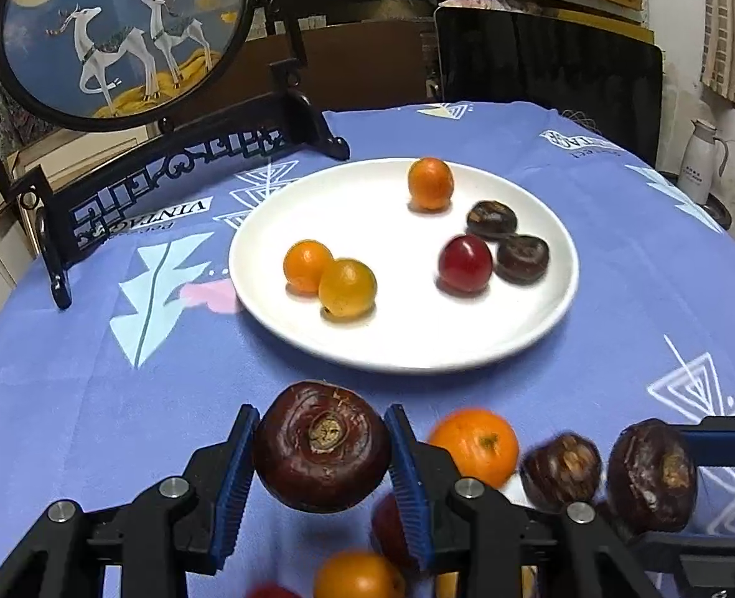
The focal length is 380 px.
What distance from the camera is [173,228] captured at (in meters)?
0.375

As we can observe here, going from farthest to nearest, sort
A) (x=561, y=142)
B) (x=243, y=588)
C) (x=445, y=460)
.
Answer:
(x=561, y=142) > (x=243, y=588) > (x=445, y=460)

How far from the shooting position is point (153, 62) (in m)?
0.310

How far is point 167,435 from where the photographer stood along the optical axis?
0.196 metres

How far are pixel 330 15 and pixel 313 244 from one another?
3.620 feet

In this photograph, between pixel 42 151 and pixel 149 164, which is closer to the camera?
pixel 149 164

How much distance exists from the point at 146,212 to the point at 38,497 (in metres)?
0.346

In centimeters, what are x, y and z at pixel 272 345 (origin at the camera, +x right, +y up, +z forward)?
(-6.2, -3.0, 24.4)

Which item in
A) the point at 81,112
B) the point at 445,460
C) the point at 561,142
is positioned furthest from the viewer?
the point at 561,142

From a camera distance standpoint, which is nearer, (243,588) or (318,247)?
(243,588)

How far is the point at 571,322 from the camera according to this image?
24.2 cm

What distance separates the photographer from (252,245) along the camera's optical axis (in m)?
0.284

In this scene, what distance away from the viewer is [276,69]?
41.3 centimetres

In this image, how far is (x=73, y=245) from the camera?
1.124 feet

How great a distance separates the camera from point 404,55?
0.999 m

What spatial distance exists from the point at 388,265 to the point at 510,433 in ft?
0.536

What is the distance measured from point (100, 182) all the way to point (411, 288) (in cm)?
35.3

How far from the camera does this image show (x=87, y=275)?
13.09 inches

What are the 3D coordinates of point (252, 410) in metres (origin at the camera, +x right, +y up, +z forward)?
(-0.034, -0.034, 0.109)

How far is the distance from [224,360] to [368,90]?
1.072m

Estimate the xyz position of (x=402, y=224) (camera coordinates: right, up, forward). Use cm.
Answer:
(3.1, 6.4, 32.7)

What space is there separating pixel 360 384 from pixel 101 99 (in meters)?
0.385

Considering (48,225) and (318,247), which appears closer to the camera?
(318,247)
